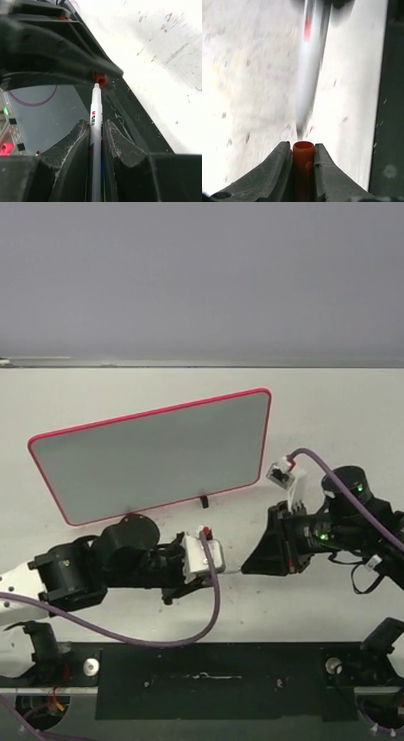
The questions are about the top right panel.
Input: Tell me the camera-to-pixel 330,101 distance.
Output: 323mm
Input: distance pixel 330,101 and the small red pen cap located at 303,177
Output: 209mm
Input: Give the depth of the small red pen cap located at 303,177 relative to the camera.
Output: 120mm
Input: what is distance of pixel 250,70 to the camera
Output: 346mm
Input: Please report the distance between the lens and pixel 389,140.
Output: 303mm
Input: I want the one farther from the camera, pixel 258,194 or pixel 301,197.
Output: pixel 301,197
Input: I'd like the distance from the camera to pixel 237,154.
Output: 316mm
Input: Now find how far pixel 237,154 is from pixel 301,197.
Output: 210mm
